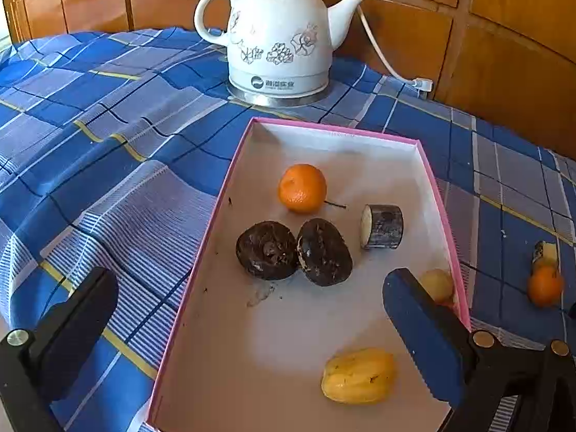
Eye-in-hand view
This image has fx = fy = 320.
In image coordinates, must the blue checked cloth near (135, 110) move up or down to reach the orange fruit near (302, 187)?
down
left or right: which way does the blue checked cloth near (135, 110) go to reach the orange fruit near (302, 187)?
right
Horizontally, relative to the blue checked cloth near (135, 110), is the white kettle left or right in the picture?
right
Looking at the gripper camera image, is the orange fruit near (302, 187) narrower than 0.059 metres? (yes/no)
yes
